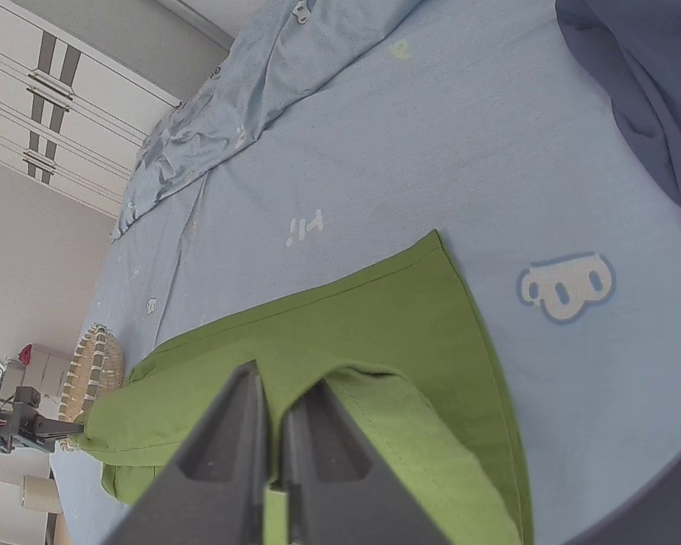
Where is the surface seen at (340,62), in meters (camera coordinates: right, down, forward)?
(0.011, -0.273, 0.353)

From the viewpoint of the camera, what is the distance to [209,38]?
3.737 ft

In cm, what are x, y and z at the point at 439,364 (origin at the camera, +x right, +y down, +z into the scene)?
(6.1, 5.6, 19.2)

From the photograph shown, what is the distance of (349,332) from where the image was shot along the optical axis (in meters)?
0.24

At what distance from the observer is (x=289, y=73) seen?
390mm

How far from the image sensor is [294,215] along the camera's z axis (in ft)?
1.10

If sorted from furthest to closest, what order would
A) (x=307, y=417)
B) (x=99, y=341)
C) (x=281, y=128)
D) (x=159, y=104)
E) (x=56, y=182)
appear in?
1. (x=56, y=182)
2. (x=159, y=104)
3. (x=99, y=341)
4. (x=281, y=128)
5. (x=307, y=417)

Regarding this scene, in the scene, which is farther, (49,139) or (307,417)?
(49,139)

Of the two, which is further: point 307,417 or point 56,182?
point 56,182

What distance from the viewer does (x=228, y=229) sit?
422mm

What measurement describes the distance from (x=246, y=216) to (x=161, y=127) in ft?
2.84

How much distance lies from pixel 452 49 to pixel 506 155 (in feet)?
0.45

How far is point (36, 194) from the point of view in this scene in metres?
1.62

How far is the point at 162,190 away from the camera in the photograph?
0.70 m

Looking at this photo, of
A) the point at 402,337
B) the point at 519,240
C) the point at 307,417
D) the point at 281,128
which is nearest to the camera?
the point at 307,417

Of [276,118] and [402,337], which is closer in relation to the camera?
[402,337]

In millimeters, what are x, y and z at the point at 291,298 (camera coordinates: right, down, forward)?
(-45, 25, 293)

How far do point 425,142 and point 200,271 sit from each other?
361 mm

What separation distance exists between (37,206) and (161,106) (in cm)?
179.7

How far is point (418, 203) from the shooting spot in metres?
0.24

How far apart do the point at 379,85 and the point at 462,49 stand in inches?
3.83

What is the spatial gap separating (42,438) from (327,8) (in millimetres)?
781

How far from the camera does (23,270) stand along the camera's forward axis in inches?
74.24
